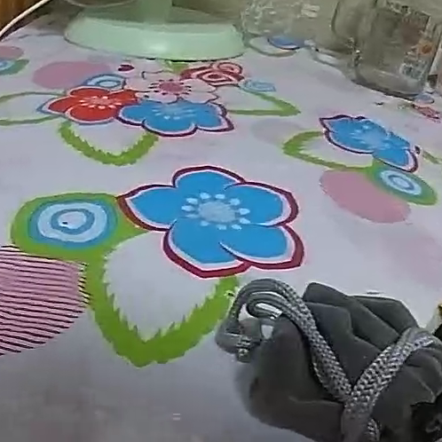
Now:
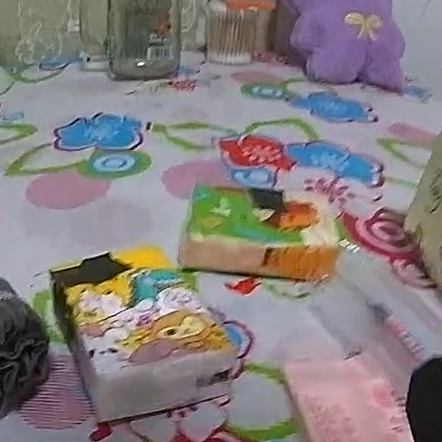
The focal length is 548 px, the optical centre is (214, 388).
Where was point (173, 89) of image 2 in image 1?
[419, 114]
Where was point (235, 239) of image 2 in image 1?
out of view
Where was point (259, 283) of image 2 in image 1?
out of view
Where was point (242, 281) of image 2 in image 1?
out of view
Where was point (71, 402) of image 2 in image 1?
out of view
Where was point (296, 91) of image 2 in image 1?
out of view
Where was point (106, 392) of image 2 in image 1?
out of view
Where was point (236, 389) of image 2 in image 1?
out of view
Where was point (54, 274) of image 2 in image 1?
out of view
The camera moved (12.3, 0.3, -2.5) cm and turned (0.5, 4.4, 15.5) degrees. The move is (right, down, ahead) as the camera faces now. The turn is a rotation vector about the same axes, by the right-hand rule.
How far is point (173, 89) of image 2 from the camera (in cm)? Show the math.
Same point in image 1: (419, 114)
Lens distortion: too large to triangulate
Depth ≈ 47.4 cm
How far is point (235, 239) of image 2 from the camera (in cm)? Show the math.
Same point in image 1: out of view, so can't triangulate
Depth ≈ 24.4 cm
